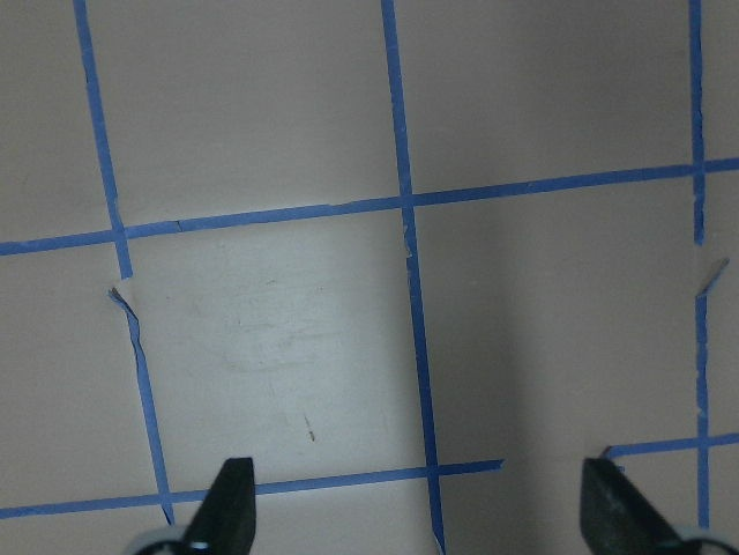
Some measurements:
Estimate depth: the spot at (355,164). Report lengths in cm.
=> Somewhere near 43.9 cm.
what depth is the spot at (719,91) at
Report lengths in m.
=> Around 0.431 m.
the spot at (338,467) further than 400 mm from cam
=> Yes
